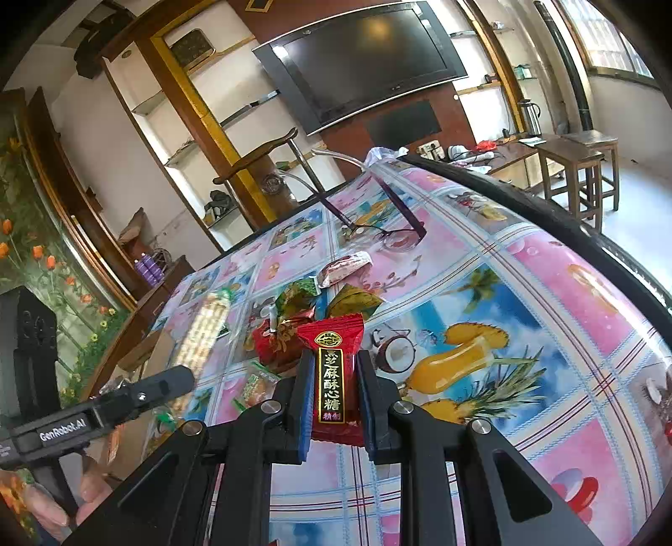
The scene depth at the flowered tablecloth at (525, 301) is 14 cm.
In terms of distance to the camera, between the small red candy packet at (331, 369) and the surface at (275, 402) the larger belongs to the small red candy packet at (331, 369).
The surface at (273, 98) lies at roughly 125 cm from the camera.
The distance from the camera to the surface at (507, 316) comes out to 14 cm.
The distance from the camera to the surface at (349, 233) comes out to 38 cm.
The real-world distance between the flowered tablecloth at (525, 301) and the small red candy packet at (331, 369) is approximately 14 cm.
